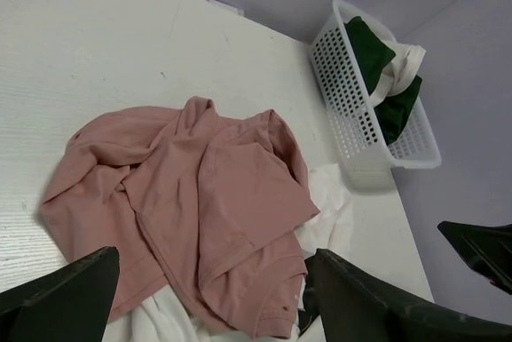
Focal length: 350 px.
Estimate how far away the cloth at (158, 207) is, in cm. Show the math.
Real size: about 27.9 cm
Endpoints: (45, 193), (295, 226)
Apparent size = sqrt((295 - 45)^2 + (226 - 193)^2) = 252 px
Distance from the camera = focal length * real size / apparent size = 350 * 27.9 / 252 = 38.8 cm
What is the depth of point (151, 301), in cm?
33.5
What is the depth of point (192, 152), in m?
0.421
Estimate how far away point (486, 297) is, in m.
0.723
